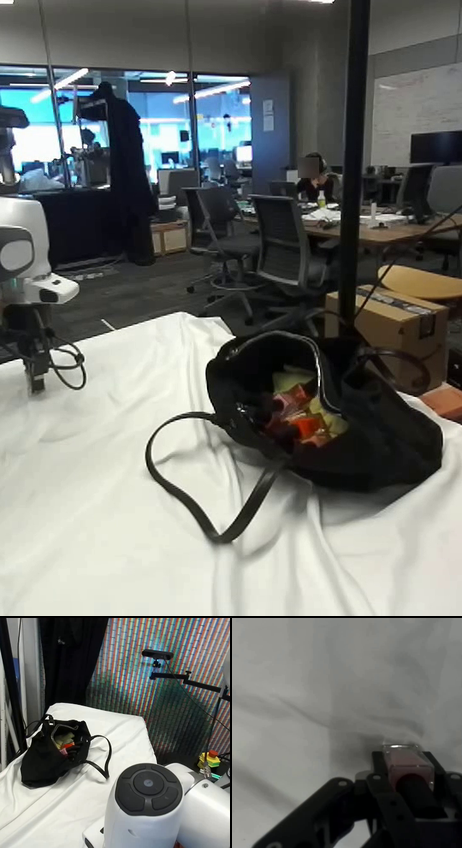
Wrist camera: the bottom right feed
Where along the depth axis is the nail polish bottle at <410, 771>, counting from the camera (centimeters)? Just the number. 13.6
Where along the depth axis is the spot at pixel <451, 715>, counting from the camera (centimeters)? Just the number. 17.1
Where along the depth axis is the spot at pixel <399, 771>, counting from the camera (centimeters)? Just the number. 13.5
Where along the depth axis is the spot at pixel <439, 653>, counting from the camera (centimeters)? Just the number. 15.9
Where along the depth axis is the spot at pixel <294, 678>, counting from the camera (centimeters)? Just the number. 16.3
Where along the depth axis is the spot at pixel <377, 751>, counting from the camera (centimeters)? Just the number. 17.8
